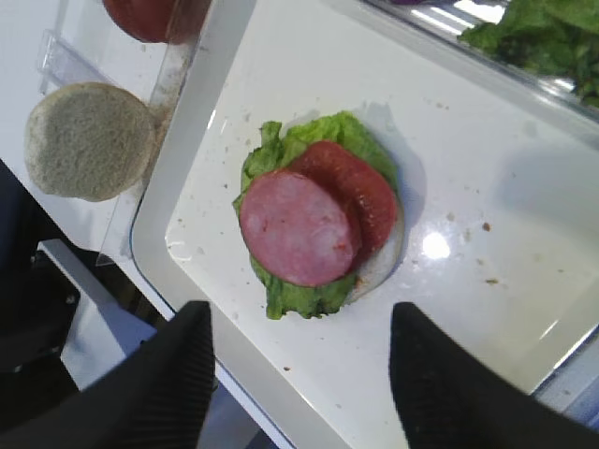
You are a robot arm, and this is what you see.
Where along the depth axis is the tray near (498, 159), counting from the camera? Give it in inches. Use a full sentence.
The picture puts the tray near (498, 159) at a depth of 8.4 inches.
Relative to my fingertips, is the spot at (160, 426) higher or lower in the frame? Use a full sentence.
The spot at (160, 426) is lower in the frame.
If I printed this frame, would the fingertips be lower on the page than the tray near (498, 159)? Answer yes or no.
Yes.
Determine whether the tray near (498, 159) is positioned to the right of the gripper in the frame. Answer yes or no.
yes
